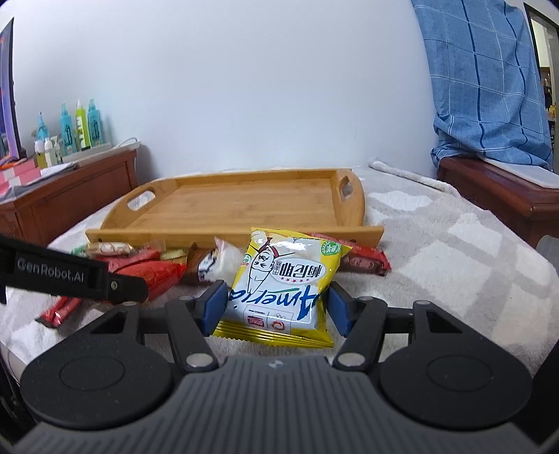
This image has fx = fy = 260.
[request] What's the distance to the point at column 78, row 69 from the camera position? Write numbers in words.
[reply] Sixty-nine centimetres.
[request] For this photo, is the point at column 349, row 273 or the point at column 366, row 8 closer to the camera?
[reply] The point at column 349, row 273.
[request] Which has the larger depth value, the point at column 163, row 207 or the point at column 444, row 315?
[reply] The point at column 163, row 207.
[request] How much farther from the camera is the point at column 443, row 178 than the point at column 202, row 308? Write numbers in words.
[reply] Fifty-two centimetres.
